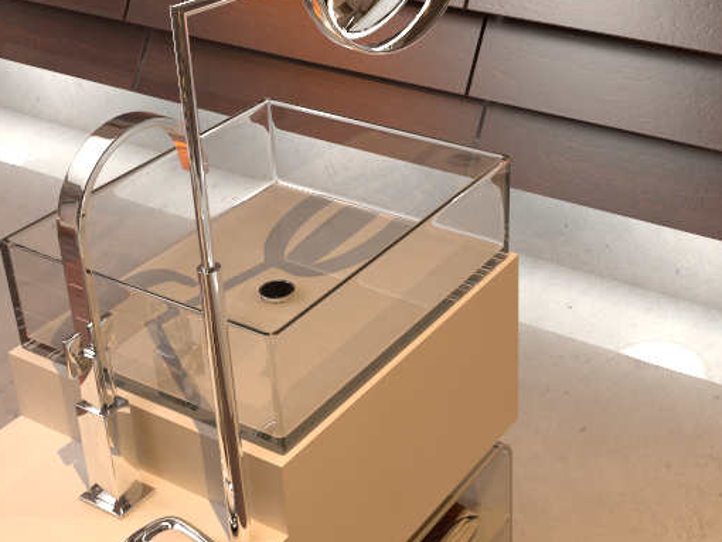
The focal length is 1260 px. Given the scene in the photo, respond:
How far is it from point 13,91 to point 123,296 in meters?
2.80

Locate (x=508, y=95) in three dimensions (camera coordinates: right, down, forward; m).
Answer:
(0.30, -0.36, 2.53)

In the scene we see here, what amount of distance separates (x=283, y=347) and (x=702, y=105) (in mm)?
1467

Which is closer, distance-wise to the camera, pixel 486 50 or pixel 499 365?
pixel 499 365

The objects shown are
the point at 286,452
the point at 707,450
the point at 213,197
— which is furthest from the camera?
the point at 707,450

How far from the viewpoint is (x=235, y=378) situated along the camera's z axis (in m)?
1.12

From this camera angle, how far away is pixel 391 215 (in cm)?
148

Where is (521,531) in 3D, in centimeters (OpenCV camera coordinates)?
(26, 41, 202)

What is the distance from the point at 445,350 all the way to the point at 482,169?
204 millimetres

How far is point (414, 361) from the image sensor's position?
1.27 metres

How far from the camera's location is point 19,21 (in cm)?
341

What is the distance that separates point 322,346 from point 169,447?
0.19 m

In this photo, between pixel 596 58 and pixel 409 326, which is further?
pixel 596 58

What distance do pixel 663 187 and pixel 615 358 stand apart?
35 centimetres

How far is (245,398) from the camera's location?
1122 mm

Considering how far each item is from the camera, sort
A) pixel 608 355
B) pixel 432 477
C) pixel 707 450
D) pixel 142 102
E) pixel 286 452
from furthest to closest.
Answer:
pixel 142 102, pixel 608 355, pixel 707 450, pixel 432 477, pixel 286 452

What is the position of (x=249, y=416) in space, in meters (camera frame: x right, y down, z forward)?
(-0.10, 0.13, 1.13)

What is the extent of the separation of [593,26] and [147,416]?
4.68 ft

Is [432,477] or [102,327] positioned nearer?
[102,327]

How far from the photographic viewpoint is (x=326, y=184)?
4.98 feet

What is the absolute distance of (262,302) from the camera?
1331mm

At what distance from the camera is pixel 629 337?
8.51ft

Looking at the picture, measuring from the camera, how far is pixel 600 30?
2323 millimetres
